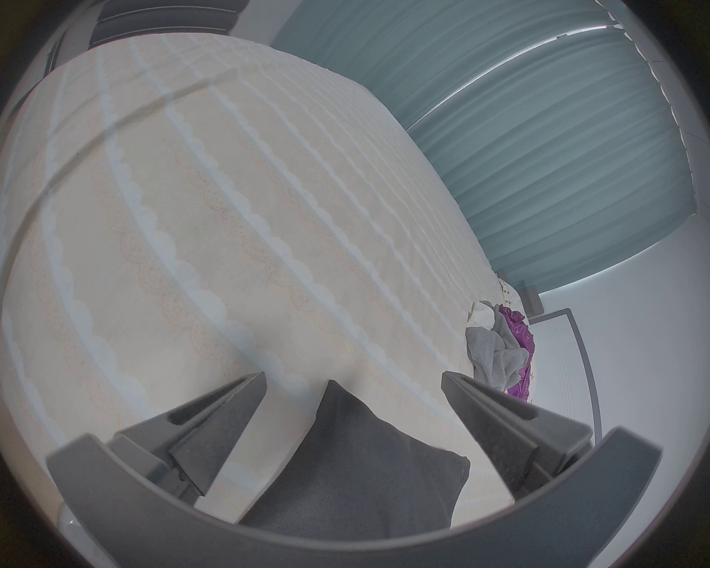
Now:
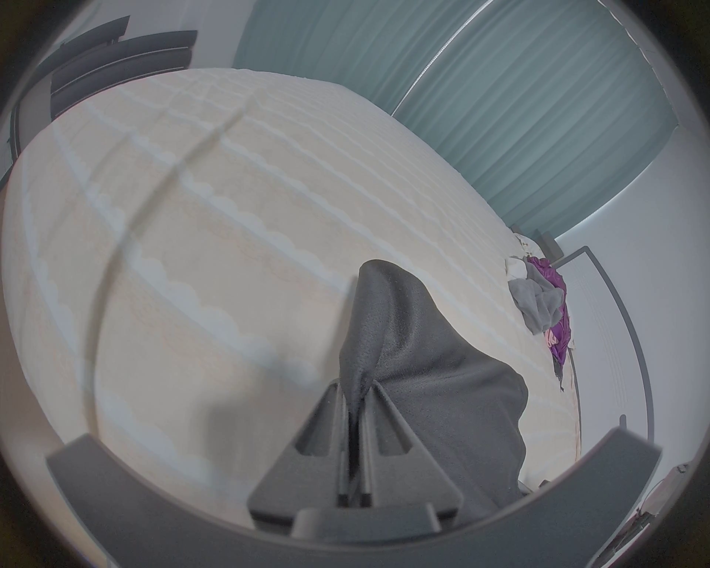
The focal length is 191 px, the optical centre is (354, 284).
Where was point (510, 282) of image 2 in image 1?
[469, 329]
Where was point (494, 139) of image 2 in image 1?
[503, 181]
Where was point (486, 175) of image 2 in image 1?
[485, 213]
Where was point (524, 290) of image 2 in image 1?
[482, 342]
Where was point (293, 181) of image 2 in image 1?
[205, 157]
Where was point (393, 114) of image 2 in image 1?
[407, 129]
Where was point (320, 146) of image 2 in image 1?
[273, 127]
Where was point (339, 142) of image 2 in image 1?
[303, 129]
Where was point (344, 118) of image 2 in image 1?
[336, 111]
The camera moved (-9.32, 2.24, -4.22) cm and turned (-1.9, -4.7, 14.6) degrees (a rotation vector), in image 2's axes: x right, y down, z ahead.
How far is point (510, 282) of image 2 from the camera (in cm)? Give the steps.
Same point in image 1: (469, 329)
Lens distortion: too large to triangulate
Estimated depth ~ 40.7 cm
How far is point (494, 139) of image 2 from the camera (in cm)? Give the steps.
Same point in image 1: (503, 181)
Lens distortion: too large to triangulate
Estimated depth ~ 92.7 cm
